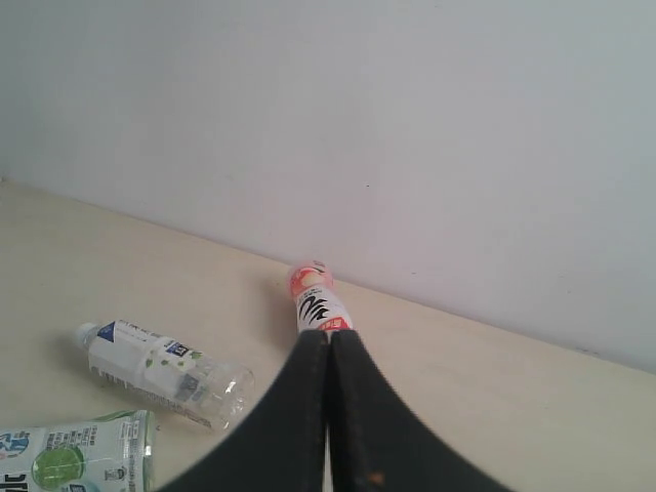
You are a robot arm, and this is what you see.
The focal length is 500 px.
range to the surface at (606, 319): 68.6 cm
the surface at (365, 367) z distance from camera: 9.6 cm
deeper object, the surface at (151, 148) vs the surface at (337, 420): the surface at (151, 148)
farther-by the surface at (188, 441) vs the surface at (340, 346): 37.9 cm
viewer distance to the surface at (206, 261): 80.0 cm
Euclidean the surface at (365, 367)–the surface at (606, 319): 70.3 cm
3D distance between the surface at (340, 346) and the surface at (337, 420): 1.5 cm
